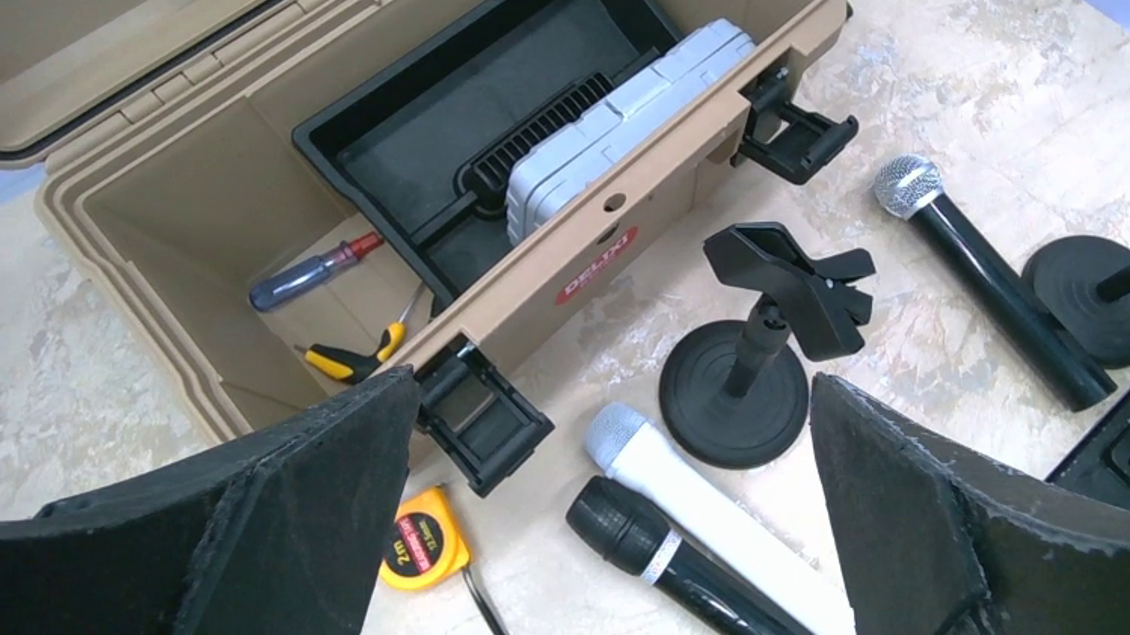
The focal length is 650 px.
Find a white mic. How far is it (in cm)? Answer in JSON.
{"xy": [632, 453], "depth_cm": 42.4}
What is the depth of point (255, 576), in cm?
8.4
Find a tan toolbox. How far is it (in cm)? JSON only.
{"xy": [189, 42], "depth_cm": 37.8}
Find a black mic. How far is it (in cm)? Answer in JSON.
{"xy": [913, 198], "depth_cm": 50.0}
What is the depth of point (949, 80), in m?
0.601
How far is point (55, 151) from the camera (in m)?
0.353
